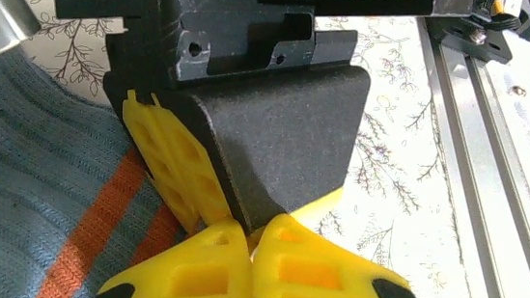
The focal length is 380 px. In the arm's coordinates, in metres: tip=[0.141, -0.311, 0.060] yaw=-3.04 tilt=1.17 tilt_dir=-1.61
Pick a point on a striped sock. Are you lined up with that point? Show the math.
Striped sock: at (46, 207)
Spot straight below the gripper: (251, 240)
Error right in the picture ≈ -0.054 m
Error up in the picture ≈ 0.012 m
Picture right, in the arm's axes = (cos(yaw), sin(yaw)) = (cos(-3.04), sin(-3.04)) = (-0.995, -0.101)
Picture up, in the arm's axes = (-sin(yaw), cos(yaw)) = (0.101, -0.995)
Move = error right · picture right + error up · picture up = -0.054 · (-0.995, -0.101) + 0.012 · (0.101, -0.995) = (0.055, -0.006) m
New position = tip + move = (0.141, -0.311) + (0.055, -0.006) = (0.196, -0.317) m
Distance to move = √(0.055² + (-0.006)²) = 0.055 m
Lined up (within 0.02 m)? 0.055 ≥ 0.02, so no
